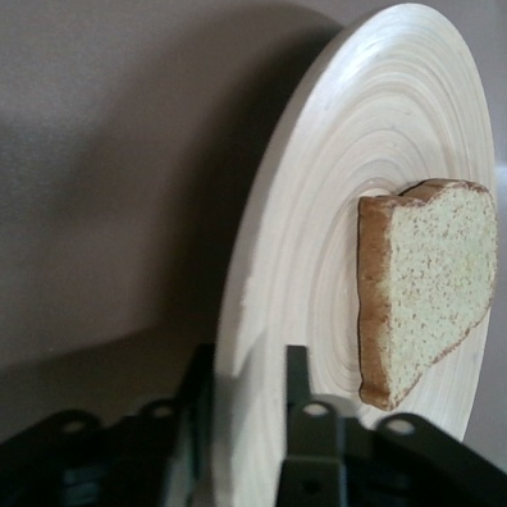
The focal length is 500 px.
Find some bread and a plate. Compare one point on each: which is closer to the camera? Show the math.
Bread: at (432, 277), depth ~ 29.1 cm
Plate: at (382, 122), depth ~ 25.2 cm
Compare the depths: 25.2 < 29.1
Closer to the camera: plate
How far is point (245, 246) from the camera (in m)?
0.140
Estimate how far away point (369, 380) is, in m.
0.269
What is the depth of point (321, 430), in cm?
11.1
